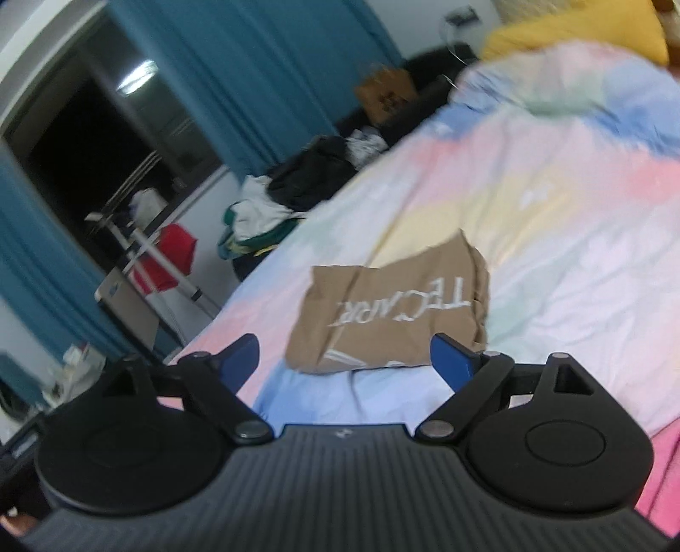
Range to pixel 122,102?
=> 139.6 centimeters
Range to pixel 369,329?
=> 38.4 centimeters
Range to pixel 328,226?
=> 73.1 centimeters
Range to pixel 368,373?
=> 38.4 centimeters
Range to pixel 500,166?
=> 53.8 centimeters
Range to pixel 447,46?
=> 132.2 centimeters
